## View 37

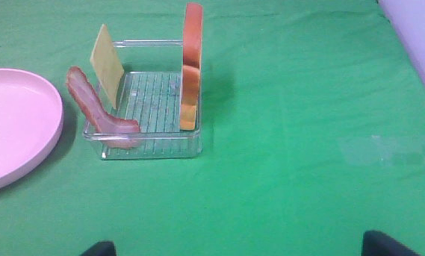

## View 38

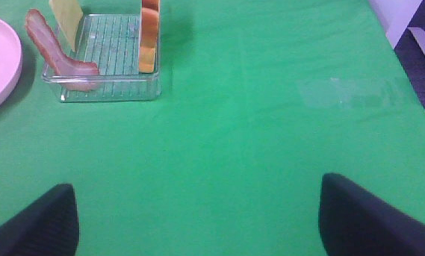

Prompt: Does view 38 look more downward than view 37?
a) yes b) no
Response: a

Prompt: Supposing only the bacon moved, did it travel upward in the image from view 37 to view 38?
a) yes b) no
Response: a

